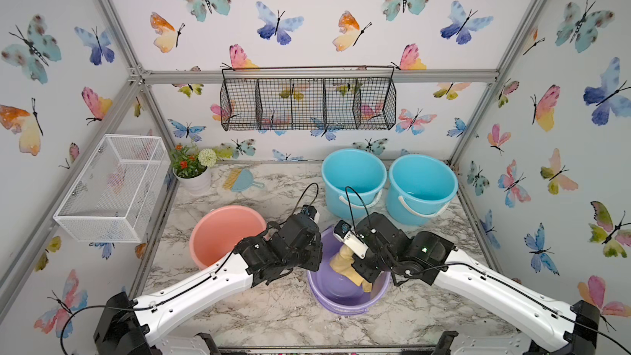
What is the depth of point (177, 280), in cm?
91.7
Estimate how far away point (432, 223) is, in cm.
104.3
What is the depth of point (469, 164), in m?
1.169
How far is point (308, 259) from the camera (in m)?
0.670
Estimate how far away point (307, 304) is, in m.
0.865
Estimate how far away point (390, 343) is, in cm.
79.6
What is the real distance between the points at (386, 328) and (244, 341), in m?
0.403
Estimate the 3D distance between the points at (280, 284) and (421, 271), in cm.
51.3
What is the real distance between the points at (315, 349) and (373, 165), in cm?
58.5
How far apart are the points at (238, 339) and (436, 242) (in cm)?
60.2
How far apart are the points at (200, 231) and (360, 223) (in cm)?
46.2
